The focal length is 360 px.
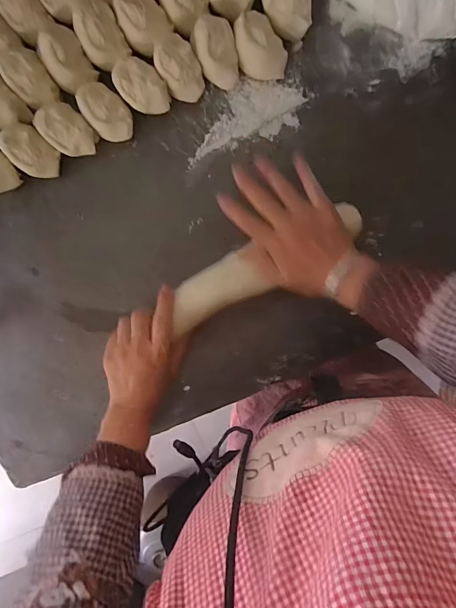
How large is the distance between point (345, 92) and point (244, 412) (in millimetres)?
571

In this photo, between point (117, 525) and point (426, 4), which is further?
point (426, 4)

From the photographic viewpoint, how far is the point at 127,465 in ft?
1.344

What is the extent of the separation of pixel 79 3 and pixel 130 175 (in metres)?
0.186

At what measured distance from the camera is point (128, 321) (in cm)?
46.3

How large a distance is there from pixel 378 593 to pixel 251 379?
0.383 m

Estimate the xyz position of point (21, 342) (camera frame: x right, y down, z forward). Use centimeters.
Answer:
(-30.5, 5.7, 53.4)

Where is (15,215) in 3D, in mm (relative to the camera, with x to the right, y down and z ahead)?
(-292, -122, 496)

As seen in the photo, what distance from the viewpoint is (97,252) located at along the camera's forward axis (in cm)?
50.5

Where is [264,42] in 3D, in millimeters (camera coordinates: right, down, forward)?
(43, -302, 417)

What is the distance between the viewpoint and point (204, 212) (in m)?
0.497

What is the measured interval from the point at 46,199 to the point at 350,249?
405mm

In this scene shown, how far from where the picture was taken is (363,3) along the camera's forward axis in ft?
1.396

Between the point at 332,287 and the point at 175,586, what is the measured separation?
0.312m

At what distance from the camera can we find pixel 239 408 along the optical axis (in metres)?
0.757

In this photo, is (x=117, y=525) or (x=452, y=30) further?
(x=452, y=30)

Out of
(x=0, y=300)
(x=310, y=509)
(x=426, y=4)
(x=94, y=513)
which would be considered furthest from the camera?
(x=0, y=300)

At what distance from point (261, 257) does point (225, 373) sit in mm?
190

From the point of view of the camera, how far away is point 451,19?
1.393 feet

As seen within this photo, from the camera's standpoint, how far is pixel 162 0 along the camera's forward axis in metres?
0.420

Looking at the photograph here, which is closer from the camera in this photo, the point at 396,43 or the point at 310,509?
the point at 310,509

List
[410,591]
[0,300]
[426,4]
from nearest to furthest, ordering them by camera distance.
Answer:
[410,591]
[426,4]
[0,300]

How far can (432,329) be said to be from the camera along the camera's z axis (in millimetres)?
342
